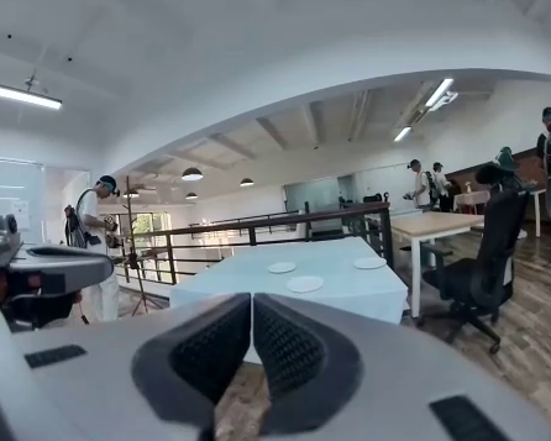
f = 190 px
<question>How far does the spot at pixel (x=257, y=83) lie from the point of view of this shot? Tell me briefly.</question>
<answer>I'd estimate 6 feet.</answer>
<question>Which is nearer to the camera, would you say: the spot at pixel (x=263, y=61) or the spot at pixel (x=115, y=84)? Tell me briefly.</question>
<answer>I'd say the spot at pixel (x=263, y=61).</answer>
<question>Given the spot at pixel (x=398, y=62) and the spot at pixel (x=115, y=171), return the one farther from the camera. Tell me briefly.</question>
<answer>The spot at pixel (x=115, y=171) is deeper.</answer>
